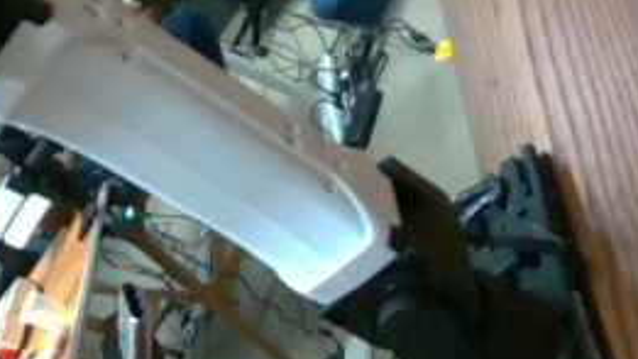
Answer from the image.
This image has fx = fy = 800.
In terms of distance to the camera, which is greater: the surface at column 299, row 133 or the surface at column 255, row 304? The surface at column 255, row 304
Between the surface at column 30, row 13 and the surface at column 487, row 348, how much farther out is the latter (centimetres)? 13.9 cm
Which sits closer to the camera, the surface at column 240, row 120 or the surface at column 446, row 223, in this frame? The surface at column 240, row 120
Camera-to-surface at column 172, row 130 range (centimetres)? 32.8 cm
What's the length of the vector from the surface at column 172, row 130 to the surface at column 487, row 348 (centimetres)? 19.8 cm
